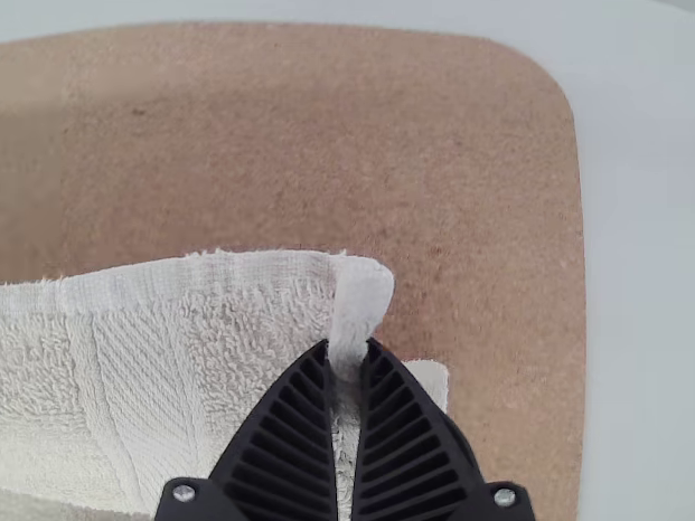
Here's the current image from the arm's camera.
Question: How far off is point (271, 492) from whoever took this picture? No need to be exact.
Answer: 10 centimetres.

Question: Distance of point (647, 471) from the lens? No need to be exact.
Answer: 20 centimetres.

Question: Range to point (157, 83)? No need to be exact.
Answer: 25 centimetres.

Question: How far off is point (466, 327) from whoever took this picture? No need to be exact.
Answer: 22 centimetres.

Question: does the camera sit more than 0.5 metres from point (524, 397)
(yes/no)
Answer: No.

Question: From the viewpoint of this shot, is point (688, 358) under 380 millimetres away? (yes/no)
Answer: Yes.

